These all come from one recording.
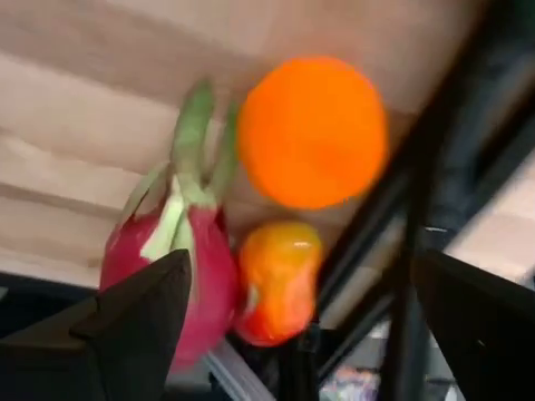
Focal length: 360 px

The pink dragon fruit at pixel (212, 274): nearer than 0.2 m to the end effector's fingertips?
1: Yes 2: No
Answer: 1
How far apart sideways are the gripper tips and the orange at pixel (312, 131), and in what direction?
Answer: 0.009 m right
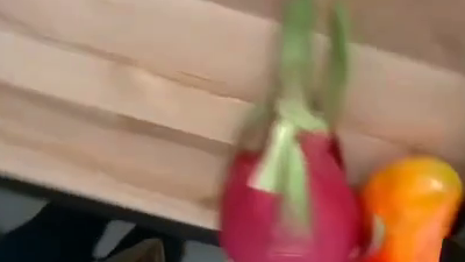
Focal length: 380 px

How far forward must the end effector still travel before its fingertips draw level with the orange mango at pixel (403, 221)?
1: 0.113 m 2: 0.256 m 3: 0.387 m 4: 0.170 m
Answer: 1
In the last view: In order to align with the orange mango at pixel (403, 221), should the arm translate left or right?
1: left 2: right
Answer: 2
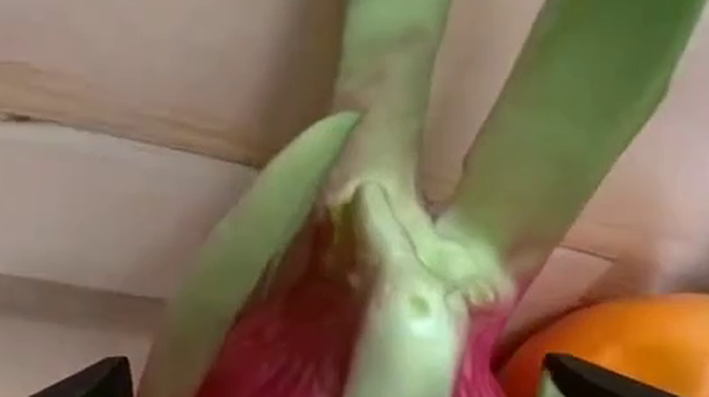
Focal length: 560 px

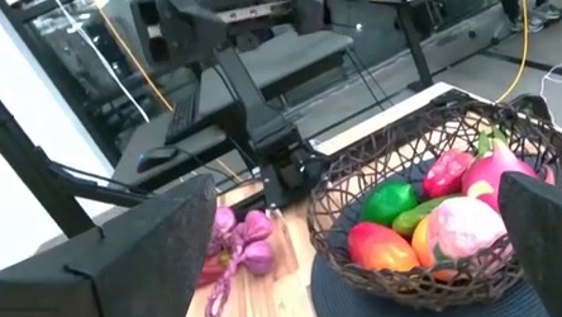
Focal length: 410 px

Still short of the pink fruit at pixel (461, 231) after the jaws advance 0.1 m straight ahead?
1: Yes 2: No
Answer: 1
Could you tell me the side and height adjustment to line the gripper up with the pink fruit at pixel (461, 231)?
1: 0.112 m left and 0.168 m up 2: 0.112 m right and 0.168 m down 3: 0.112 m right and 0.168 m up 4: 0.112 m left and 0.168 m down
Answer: 2
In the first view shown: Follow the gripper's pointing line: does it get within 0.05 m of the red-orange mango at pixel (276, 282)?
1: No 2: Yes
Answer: 1
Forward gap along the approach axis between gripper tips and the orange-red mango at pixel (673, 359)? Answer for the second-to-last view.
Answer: 0.006 m
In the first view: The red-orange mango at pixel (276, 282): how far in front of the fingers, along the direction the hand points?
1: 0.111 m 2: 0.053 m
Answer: 1
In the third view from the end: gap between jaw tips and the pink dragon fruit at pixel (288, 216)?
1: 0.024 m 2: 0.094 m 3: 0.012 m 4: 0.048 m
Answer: 2
